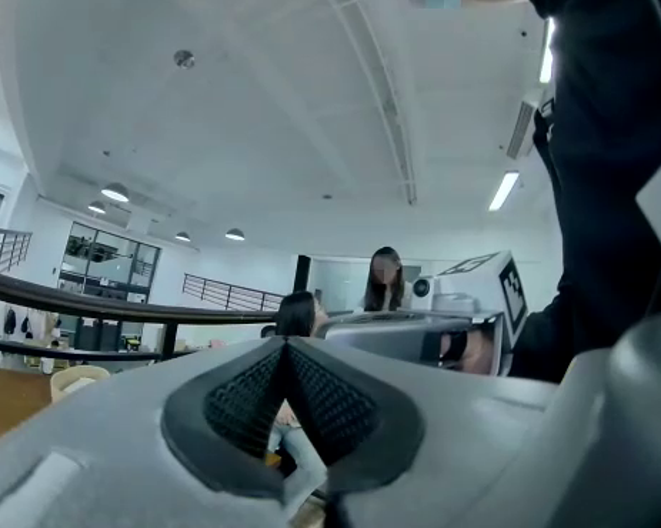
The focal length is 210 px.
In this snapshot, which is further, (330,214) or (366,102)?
(330,214)

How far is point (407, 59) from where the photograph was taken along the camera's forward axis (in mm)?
1653

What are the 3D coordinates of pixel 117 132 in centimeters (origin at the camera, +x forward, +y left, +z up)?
(253.9, 423.3, 260.8)

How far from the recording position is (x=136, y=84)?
5.531 ft

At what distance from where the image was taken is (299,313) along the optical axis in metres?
0.895

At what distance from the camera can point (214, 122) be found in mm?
2770

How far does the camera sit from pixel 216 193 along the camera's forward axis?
533.8 centimetres

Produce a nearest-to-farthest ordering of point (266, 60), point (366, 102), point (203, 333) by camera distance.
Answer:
point (266, 60), point (366, 102), point (203, 333)

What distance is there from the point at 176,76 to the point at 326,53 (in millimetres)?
2067

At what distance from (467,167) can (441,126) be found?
1.190 meters

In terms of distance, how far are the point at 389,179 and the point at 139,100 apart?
4.947m

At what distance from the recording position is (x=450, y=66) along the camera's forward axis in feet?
5.486

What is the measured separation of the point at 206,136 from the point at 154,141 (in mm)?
1316

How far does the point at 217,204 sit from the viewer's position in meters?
6.106

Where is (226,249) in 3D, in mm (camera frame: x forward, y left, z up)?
(7141, 3724, 483)

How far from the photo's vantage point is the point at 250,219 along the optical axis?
21.860ft

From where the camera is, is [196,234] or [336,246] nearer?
[336,246]
